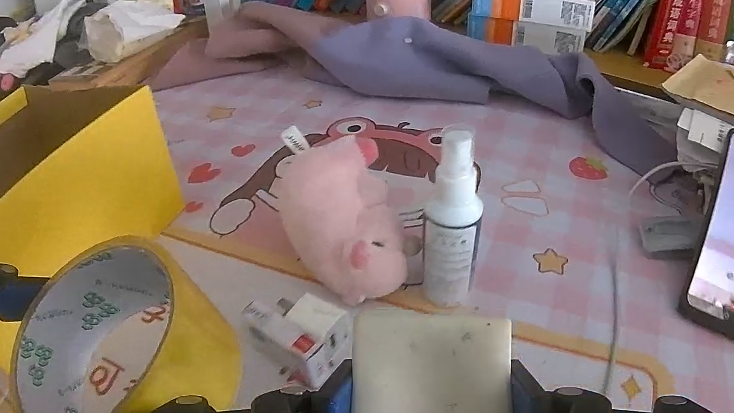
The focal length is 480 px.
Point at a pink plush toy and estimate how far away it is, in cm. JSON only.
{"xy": [340, 226], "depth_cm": 27.5}
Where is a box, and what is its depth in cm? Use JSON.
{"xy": [54, 174], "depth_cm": 22.8}
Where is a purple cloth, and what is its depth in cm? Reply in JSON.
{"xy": [389, 56], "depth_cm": 47.9}
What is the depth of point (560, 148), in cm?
44.1
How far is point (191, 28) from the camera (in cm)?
62.7
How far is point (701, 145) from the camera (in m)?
0.336
